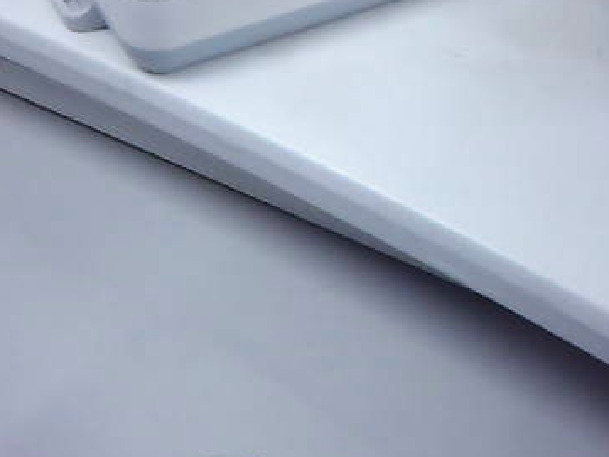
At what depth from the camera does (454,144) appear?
0.682 feet

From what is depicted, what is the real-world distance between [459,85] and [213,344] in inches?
4.09

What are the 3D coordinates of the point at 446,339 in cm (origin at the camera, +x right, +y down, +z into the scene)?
(4.1, 3.2, 22.4)

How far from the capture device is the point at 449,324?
0.227 m

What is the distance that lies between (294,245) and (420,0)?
91 millimetres

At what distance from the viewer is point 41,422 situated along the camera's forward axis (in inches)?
8.04

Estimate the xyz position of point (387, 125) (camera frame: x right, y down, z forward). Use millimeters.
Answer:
(23, -29, 212)

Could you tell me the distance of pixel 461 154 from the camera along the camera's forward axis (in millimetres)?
205

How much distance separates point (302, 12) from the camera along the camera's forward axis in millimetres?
228

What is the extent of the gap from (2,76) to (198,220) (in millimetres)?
98

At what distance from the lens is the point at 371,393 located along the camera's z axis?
0.695ft

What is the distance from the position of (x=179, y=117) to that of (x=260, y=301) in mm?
59

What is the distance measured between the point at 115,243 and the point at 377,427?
3.92 inches

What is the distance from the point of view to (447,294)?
23.4 cm

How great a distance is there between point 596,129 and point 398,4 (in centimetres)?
7.7

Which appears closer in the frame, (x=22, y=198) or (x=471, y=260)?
(x=471, y=260)

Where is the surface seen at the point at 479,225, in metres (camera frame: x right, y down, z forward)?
(0.043, -0.001, 0.189)

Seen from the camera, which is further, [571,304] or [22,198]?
[22,198]

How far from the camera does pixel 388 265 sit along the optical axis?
0.787 ft

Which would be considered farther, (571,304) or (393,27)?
(393,27)

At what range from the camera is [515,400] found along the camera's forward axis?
8.37 inches
